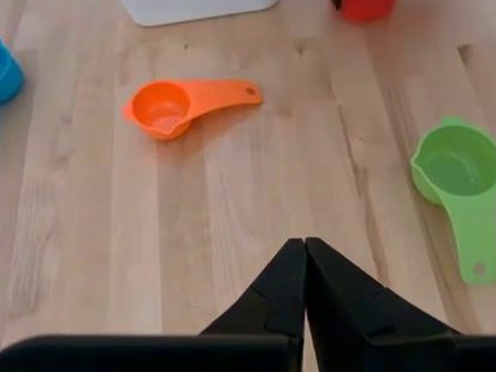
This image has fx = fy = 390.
[request] Starting at the middle of the photo, does the path to the red cup @ (368, 1) head away from or towards the right border?
[reply] towards
[request] Looking from the camera, on which side of the green measuring cup @ (456, 163) would you fail to find the red cup @ (368, 1), left or right?
[reply] right
[request] Viewed upside down, would the green measuring cup @ (456, 163) look higher in the photo than the red cup @ (368, 1)?
[reply] yes
